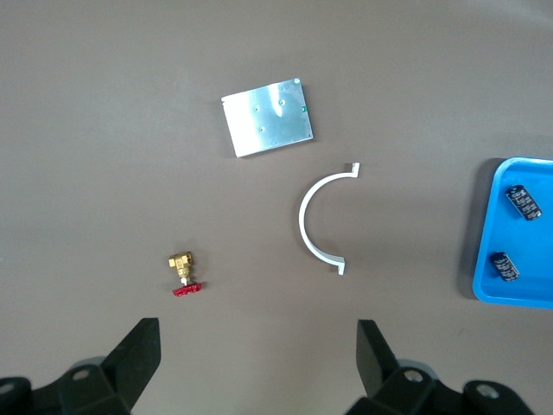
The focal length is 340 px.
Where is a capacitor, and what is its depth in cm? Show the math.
Location: (524, 201)
Edge pixels: (511, 187), (536, 218)
Size in the image = √((536 − 511)² + (218 − 187)²) = 40 px
Actual size ≈ 6.9 cm
Distance from the camera = focal length × actual size ÷ size in the image = 340 × 6.9 ÷ 40 = 58.6 cm
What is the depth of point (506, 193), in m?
0.590
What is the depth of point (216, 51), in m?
0.564
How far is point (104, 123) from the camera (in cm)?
58.3
